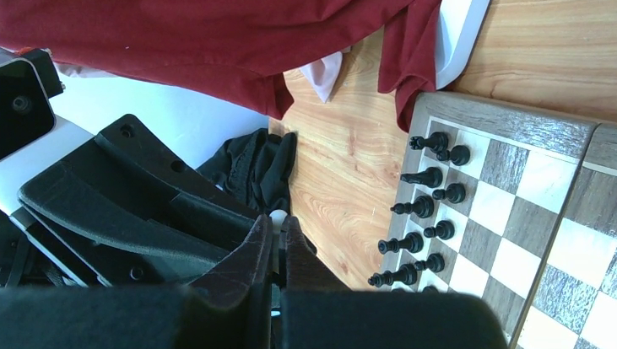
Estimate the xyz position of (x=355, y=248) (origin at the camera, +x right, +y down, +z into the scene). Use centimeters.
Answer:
(6.1, 9.5, 47.1)

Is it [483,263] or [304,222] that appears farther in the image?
[304,222]

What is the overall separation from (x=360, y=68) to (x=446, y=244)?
242 millimetres

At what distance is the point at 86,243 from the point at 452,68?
0.28 m

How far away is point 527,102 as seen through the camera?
261 millimetres

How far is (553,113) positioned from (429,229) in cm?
11.5

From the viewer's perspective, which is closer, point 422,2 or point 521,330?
point 521,330

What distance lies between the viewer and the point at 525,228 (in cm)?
23.6

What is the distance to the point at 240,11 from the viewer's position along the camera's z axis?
1.151 feet

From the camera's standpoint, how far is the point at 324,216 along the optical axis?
21.51 inches

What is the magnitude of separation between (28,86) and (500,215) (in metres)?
0.29

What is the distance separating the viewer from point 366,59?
0.43 meters

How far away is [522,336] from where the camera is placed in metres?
0.24

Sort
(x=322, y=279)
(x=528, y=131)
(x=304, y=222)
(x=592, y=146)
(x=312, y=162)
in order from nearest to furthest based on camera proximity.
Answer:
(x=322, y=279) → (x=592, y=146) → (x=528, y=131) → (x=312, y=162) → (x=304, y=222)

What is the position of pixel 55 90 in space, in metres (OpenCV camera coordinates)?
(-0.129, -0.043, 0.178)

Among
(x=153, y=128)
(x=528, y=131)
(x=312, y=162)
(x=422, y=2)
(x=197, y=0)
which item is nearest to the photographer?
(x=528, y=131)

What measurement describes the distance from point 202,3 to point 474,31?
242 mm

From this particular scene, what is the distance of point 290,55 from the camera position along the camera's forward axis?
36.3 cm

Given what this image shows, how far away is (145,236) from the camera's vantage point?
15.1 centimetres

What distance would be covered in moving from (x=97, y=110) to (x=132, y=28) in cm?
39.3

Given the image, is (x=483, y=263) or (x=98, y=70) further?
(x=98, y=70)

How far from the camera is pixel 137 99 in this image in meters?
0.67

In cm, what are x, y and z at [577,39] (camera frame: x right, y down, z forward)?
(16.7, -8.4, 23.1)
